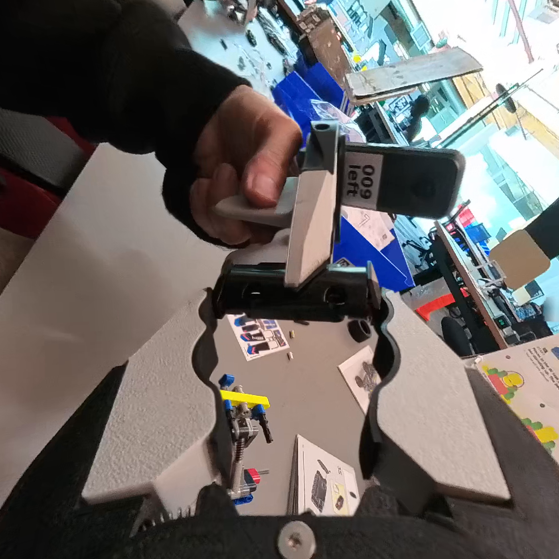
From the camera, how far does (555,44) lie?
13.559 ft

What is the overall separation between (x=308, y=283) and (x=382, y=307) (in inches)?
1.17

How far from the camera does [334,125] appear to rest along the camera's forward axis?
18.0cm

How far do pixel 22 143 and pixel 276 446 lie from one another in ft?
1.311

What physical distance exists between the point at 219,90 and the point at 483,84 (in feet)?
21.181

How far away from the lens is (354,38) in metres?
5.008

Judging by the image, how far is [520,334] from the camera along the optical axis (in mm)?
1850

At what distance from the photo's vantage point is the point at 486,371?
19.40 inches

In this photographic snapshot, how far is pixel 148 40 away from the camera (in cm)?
22.6

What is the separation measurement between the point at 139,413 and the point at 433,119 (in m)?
6.174

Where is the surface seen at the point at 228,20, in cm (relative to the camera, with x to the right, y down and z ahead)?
(-15.0, -78.3, 111.1)

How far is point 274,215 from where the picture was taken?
0.153 m

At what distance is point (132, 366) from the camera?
8.9 centimetres

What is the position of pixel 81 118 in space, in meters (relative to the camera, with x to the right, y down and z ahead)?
(-0.137, -0.109, 0.249)

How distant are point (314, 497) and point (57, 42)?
0.412m

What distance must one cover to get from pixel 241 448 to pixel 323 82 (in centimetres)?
161.5

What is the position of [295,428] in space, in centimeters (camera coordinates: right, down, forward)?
(2.0, 17.3, 35.0)

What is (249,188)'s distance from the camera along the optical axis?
0.528 feet
